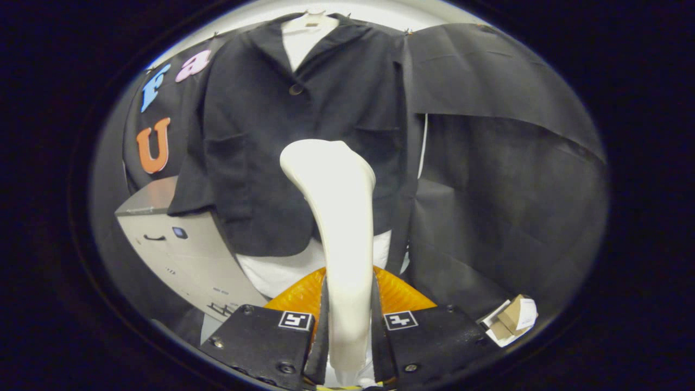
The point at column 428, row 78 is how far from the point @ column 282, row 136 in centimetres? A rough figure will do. about 77 centimetres
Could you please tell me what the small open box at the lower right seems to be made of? It seems to be made of cardboard.
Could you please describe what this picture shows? A gripper holds a white handheld device in front of a dark jacket on a hanger, with black fabric behind it, colourful letters at the upper left and a metallic box-like object at the left.
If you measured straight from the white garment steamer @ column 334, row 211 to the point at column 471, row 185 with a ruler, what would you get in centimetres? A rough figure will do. about 69 centimetres
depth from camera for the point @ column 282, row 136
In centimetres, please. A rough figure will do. about 21 centimetres
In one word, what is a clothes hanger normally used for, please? Hanging
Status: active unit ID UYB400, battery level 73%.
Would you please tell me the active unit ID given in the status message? The active unit ID is UYB400.
